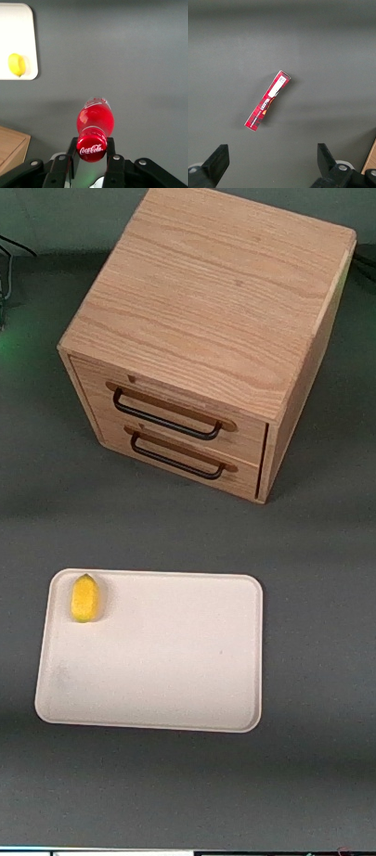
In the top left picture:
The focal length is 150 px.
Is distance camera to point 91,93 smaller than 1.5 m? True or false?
true
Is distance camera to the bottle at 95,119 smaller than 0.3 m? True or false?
true
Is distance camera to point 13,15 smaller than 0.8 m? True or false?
true
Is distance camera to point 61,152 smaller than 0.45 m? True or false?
false
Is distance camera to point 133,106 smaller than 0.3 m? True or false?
false
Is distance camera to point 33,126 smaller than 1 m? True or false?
true
